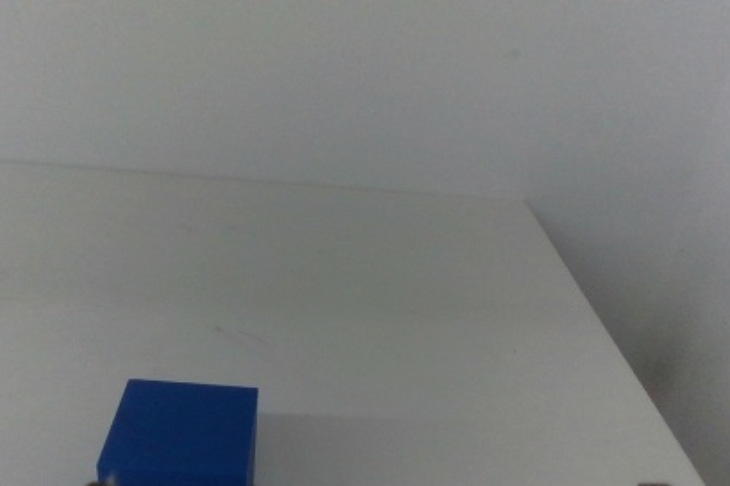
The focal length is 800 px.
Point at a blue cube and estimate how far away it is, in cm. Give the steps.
Pixel: (182, 477)
Edges: (96, 472), (251, 482)
Size in the image = √((251 - 96)² + (482 - 472)²) = 155 px
Actual size ≈ 5.2 cm
Depth = focal length · actual size / size in the image = 800 · 5.2 / 155 = 26.8 cm
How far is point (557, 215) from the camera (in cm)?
67.6
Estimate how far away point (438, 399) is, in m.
0.41
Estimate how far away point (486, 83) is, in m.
0.62
